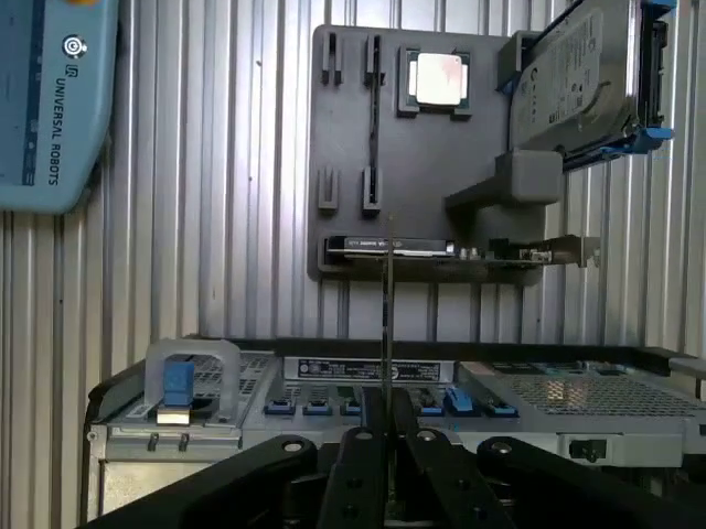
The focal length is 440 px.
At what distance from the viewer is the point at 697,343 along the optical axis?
15.97 inches

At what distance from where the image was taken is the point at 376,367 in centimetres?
36.6

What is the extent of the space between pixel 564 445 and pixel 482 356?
0.505ft

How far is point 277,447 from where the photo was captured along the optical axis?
0.098 m

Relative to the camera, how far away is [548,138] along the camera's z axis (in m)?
0.313

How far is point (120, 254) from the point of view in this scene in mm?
364

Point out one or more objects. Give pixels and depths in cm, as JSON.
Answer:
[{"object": "light-blue teach pendant", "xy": [55, 100], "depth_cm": 31.8}]

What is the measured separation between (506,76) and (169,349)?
1.084 ft

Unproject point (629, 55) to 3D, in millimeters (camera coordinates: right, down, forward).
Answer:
(152, -118, 236)

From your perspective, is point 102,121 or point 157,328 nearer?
point 102,121

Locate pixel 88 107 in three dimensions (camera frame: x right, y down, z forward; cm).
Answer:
(-19.6, -12.1, 31.9)

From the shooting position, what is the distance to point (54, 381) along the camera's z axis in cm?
36.2

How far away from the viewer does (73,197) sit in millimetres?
323

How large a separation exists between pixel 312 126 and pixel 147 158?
142 mm

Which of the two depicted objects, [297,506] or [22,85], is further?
[22,85]

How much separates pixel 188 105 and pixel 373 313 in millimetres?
239

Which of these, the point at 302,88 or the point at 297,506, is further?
the point at 302,88

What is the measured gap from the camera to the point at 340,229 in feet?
1.210
